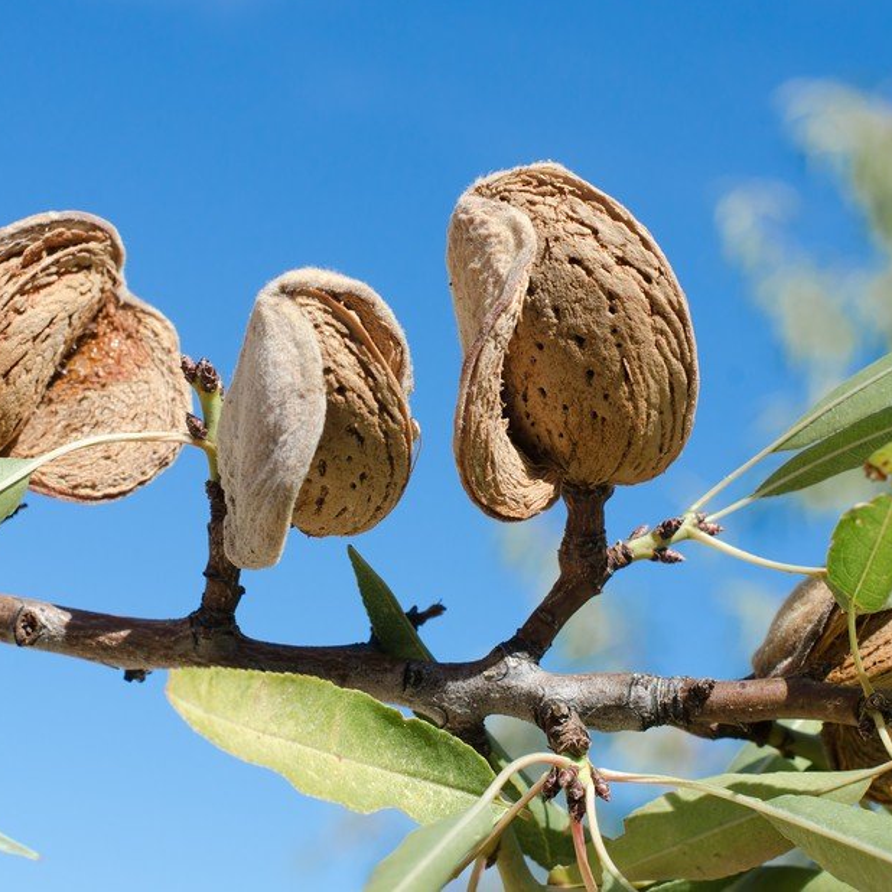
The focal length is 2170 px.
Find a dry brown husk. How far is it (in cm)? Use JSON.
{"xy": [563, 342], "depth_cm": 23.1}
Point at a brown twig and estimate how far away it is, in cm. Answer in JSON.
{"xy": [572, 572], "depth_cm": 23.9}
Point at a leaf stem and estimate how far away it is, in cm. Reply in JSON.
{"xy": [749, 556], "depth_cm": 23.1}
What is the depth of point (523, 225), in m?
0.23
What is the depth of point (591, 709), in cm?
23.0
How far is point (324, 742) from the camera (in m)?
0.21
